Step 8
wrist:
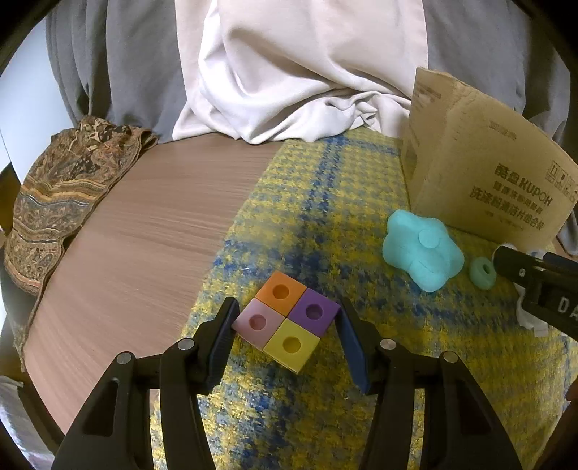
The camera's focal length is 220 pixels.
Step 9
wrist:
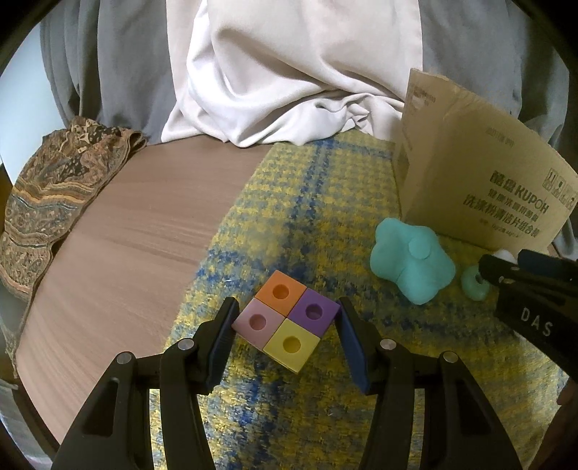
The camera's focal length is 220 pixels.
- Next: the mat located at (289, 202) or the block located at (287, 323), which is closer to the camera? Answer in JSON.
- {"value": "block"}
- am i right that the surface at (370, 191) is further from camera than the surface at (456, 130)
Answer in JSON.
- {"value": true}
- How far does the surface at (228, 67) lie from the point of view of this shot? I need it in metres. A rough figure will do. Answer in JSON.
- {"value_m": 0.24}
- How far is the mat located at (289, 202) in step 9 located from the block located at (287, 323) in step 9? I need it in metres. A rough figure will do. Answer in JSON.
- {"value_m": 0.16}
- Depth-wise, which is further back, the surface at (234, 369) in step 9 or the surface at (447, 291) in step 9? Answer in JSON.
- {"value": "surface at (447, 291) in step 9"}
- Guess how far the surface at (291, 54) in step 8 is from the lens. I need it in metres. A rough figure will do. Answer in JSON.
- {"value_m": 0.24}
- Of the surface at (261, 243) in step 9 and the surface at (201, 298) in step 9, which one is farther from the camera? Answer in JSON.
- {"value": "surface at (261, 243) in step 9"}
